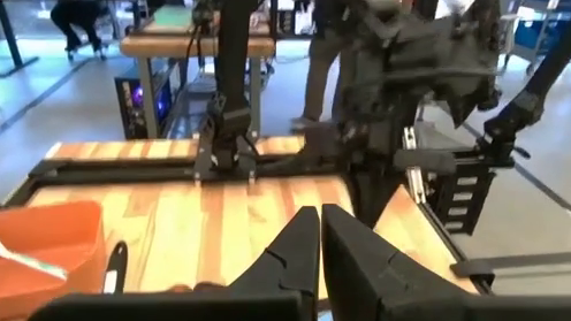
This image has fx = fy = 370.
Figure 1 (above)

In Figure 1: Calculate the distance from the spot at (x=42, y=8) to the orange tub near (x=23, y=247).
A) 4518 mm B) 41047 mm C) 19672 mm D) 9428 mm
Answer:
A
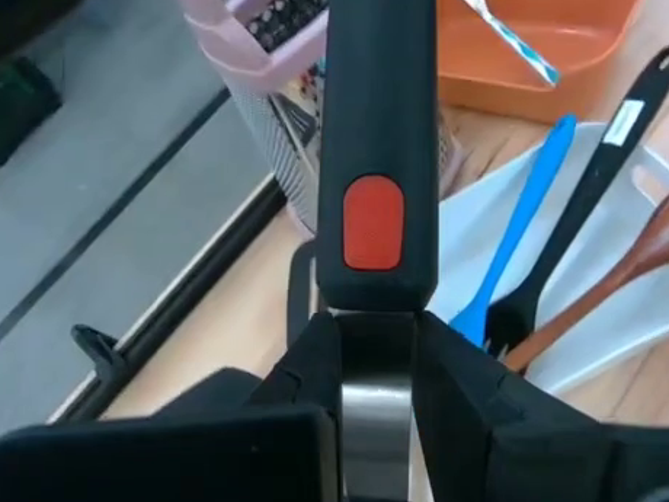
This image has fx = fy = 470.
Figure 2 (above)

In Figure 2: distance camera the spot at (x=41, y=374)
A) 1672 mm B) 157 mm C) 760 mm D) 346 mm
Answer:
A
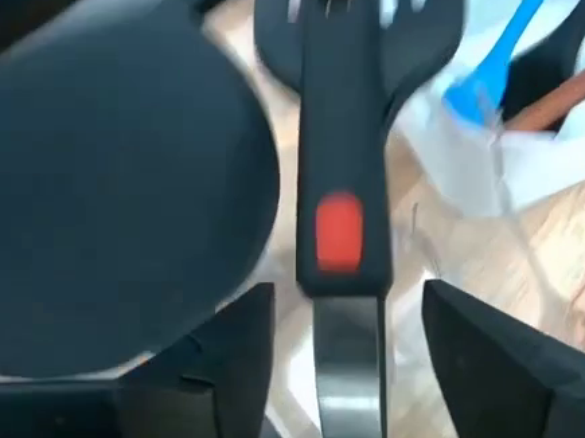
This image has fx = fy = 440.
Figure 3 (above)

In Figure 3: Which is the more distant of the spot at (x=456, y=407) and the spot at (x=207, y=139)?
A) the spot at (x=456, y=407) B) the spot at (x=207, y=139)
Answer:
B
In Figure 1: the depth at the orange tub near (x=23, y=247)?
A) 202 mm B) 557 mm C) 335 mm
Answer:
B
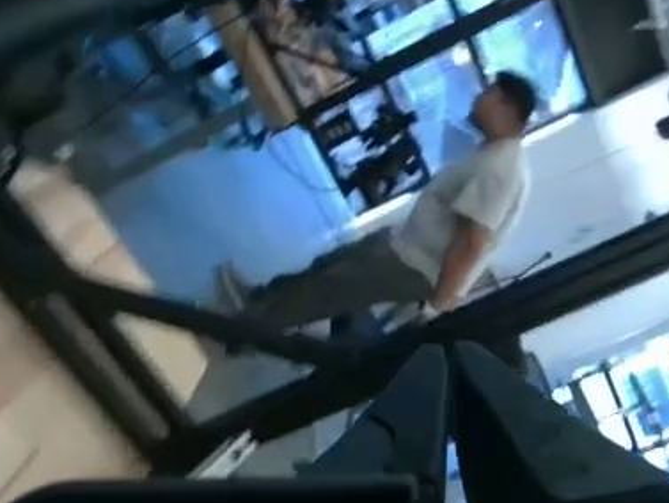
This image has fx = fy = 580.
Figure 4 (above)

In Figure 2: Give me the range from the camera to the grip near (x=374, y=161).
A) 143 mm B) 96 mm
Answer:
B
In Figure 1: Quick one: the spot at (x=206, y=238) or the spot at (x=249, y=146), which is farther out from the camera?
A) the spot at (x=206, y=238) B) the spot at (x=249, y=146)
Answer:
B
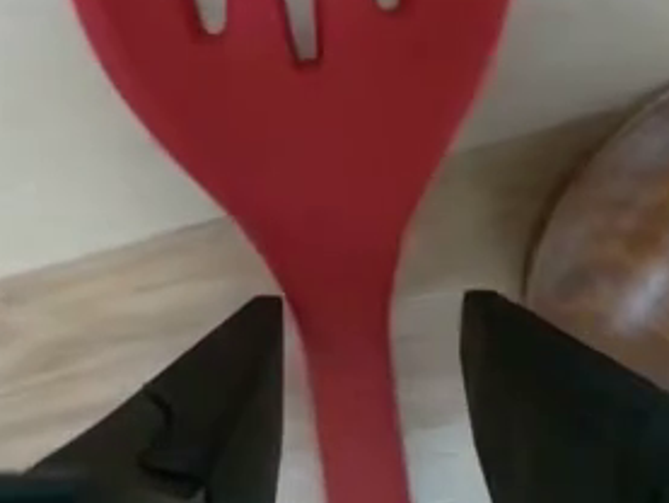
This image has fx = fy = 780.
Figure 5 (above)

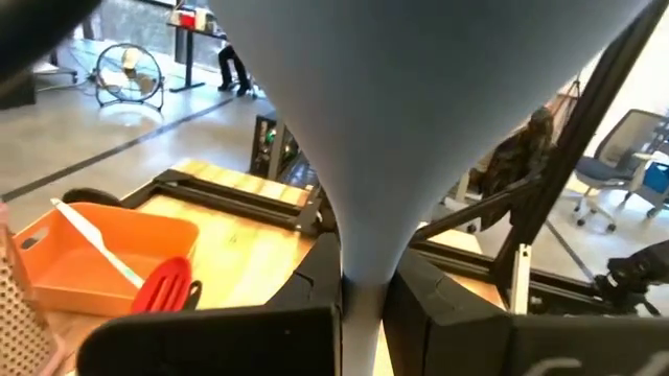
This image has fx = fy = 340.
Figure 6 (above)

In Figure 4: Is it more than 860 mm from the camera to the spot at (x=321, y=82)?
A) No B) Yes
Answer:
B
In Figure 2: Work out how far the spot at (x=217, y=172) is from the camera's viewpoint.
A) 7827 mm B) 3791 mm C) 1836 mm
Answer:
C
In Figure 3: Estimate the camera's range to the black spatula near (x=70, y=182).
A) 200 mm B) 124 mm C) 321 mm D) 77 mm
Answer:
B
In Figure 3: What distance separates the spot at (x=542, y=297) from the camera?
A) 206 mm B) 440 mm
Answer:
A
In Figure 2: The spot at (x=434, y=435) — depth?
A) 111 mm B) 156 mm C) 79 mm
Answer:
C
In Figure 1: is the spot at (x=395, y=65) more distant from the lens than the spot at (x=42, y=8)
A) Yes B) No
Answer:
B
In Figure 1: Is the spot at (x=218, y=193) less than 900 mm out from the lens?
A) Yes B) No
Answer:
A
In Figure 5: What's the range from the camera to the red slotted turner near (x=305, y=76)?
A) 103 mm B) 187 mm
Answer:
A
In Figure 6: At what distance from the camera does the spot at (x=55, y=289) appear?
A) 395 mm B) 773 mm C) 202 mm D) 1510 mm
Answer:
A
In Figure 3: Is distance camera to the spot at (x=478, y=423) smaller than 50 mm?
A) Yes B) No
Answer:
B
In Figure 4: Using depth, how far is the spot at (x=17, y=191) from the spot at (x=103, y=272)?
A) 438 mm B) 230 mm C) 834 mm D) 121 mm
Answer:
D
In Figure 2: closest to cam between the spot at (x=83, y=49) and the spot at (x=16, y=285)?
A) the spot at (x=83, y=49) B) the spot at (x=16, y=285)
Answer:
B
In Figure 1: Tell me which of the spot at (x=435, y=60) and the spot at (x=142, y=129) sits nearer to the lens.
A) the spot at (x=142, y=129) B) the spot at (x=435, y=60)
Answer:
B
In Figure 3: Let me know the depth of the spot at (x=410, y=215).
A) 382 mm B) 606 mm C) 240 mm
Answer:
C
